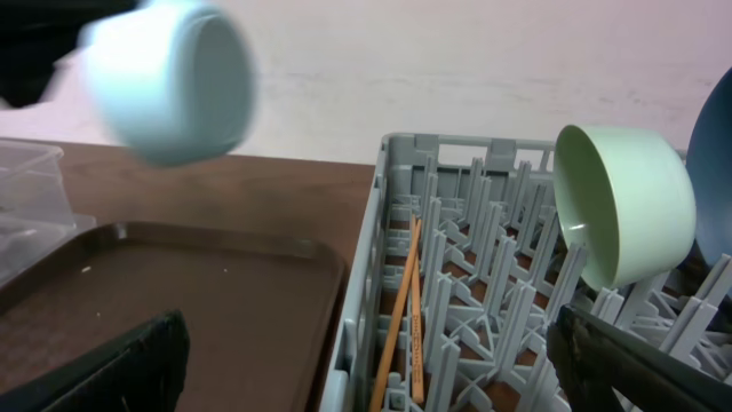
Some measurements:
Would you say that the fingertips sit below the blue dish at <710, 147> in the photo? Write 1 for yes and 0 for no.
1
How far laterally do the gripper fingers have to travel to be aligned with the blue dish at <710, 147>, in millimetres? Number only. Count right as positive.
279
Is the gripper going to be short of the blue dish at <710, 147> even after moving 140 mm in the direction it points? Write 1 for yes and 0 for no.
1
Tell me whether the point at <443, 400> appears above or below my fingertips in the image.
below
